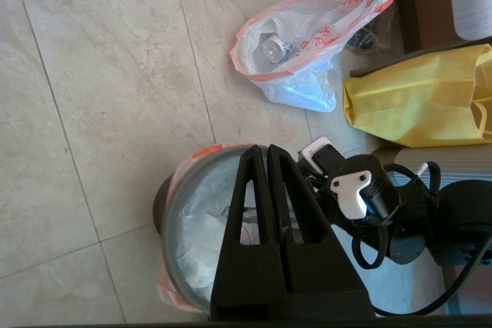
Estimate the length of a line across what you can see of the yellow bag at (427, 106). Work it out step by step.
True span ~ 24.8 cm
Endpoints: (419, 56), (435, 146)
Span in pixels = sqrt((435 - 419)**2 + (146 - 56)**2) = 91 px
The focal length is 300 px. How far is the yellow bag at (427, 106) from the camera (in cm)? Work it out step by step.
Depth = focal length * true span / span in pixels = 300 * 24.8 / 91 = 81.8 cm
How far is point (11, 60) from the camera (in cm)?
54.0
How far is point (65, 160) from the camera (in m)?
0.577
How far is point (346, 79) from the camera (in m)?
0.920
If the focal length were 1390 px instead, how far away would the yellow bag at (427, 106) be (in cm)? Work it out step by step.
Depth = focal length * true span / span in pixels = 1390 * 24.8 / 91 = 378.8 cm
